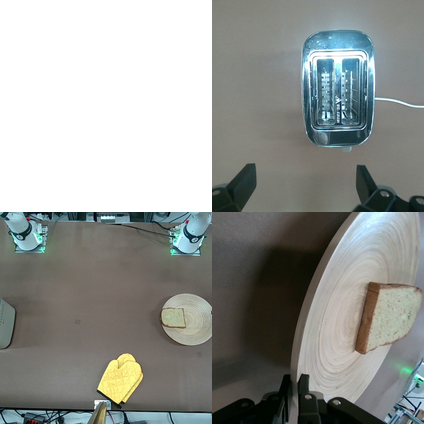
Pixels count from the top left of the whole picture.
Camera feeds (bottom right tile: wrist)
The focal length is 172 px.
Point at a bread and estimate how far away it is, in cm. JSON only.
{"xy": [390, 315], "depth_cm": 27.4}
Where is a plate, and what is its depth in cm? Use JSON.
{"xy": [341, 323], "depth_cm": 22.8}
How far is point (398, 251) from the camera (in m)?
0.247
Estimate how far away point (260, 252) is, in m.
0.139
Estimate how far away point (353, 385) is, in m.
0.295
